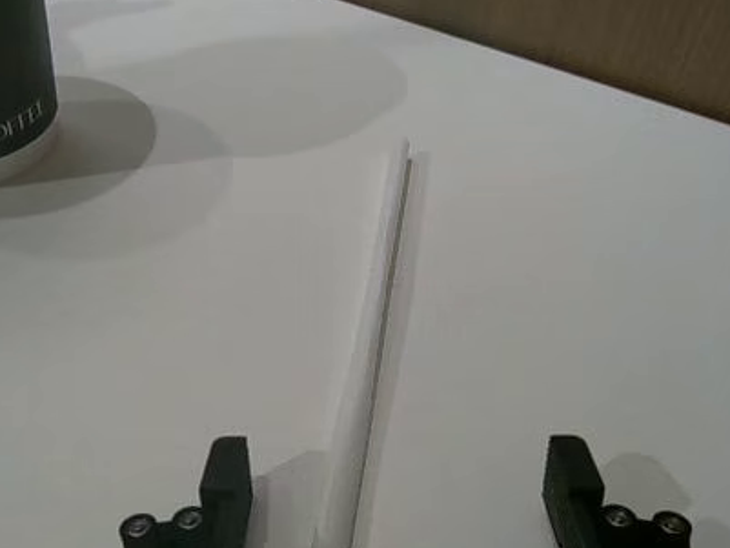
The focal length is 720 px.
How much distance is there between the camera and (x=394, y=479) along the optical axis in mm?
173

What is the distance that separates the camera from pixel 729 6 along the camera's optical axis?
0.275 meters

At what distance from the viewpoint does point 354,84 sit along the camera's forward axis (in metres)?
0.298

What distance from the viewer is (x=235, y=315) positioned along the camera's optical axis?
0.654ft

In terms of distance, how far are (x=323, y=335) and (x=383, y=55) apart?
0.167m

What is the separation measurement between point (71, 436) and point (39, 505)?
1.8 cm

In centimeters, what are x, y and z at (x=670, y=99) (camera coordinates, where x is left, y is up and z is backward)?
(-12.7, 7.3, -30.5)

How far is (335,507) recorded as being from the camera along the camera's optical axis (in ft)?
0.551

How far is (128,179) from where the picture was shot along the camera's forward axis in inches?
9.63

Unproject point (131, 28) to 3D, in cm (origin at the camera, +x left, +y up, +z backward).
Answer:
(10.5, 11.0, -32.4)

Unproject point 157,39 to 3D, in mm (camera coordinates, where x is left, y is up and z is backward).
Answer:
(92, 104, -319)

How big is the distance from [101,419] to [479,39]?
24.4 cm

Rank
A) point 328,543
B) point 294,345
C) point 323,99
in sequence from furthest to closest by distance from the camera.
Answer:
1. point 323,99
2. point 294,345
3. point 328,543

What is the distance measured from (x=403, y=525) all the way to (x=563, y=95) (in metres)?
0.206

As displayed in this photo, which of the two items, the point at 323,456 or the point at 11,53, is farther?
the point at 11,53

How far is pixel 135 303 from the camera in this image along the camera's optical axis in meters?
0.200

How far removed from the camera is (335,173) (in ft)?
0.833

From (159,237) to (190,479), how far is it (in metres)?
0.083

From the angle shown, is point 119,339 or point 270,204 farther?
point 270,204

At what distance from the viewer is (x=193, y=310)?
7.86 inches

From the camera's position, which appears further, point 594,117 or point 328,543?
point 594,117

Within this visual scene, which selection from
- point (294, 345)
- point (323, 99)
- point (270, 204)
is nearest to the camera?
point (294, 345)

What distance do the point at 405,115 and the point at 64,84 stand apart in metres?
0.137
